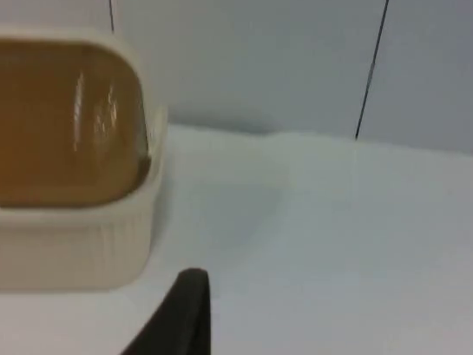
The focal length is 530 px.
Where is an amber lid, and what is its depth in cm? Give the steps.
Pixel: (52, 121)
Edge pixels: (52, 40), (52, 206)
Apparent span = 206 − 40 = 166 px
Real span ≈ 16.1 cm
Distance = focal length × real span ÷ apparent span = 530 × 16.1 ÷ 166 = 51.4 cm
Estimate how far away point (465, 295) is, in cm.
60.3
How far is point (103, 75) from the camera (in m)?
0.53
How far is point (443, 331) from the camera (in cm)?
56.2
